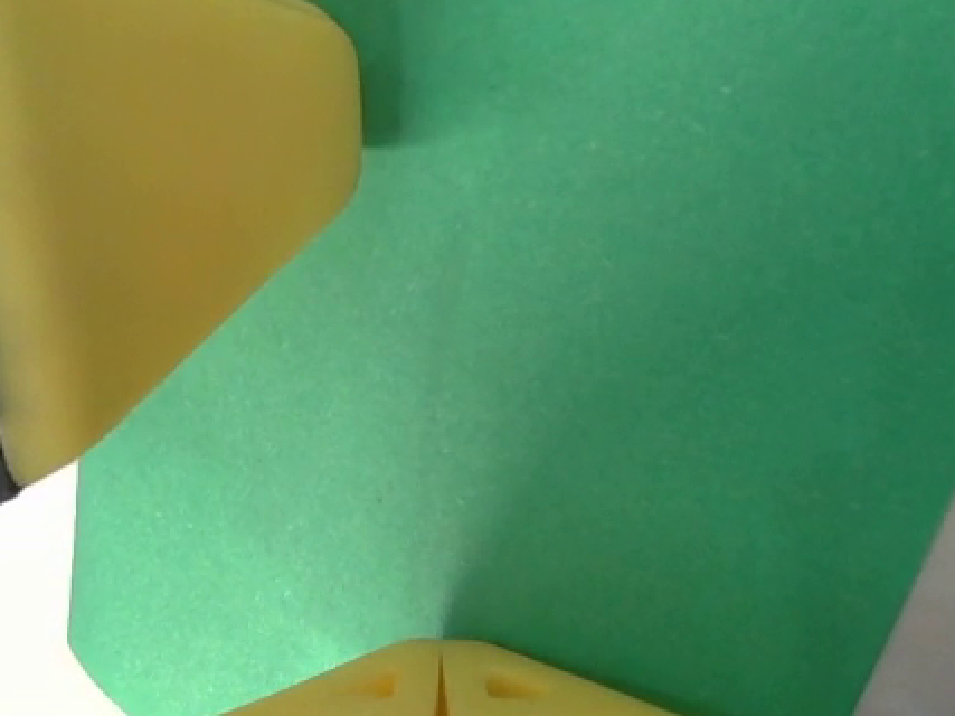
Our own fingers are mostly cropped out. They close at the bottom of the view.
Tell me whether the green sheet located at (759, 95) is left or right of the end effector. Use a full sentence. In this image, the green sheet located at (759, 95) sits on the gripper's right.
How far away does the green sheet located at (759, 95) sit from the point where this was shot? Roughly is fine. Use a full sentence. The depth of the green sheet located at (759, 95) is 6 cm.
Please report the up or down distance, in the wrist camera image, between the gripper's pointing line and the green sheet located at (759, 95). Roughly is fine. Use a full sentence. Relative to where the jaws point in the wrist view, the green sheet located at (759, 95) is 6 cm up.
